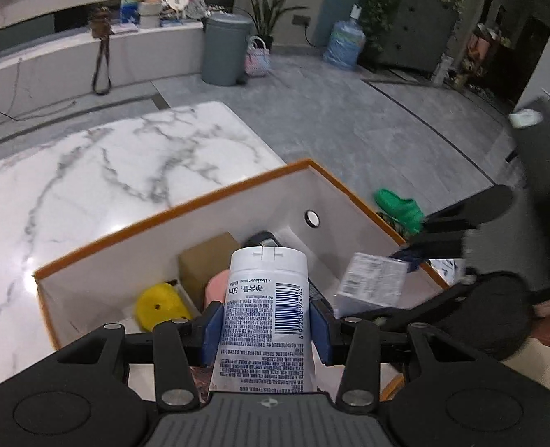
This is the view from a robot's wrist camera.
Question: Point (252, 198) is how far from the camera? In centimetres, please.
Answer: Roughly 30.4 cm.

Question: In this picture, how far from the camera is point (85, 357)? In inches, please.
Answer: 2.8 in from the camera.

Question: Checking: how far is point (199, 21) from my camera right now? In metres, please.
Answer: Looks like 1.521 m.

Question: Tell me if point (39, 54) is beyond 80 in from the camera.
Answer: No

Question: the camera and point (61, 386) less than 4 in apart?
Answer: Yes

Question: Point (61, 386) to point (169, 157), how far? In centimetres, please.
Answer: 46.0 cm or so.

